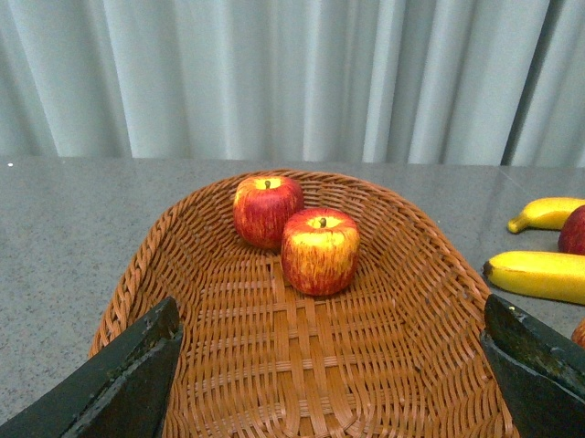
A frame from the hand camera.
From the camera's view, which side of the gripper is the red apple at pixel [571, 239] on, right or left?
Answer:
right
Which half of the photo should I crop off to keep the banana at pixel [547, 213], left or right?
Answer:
left
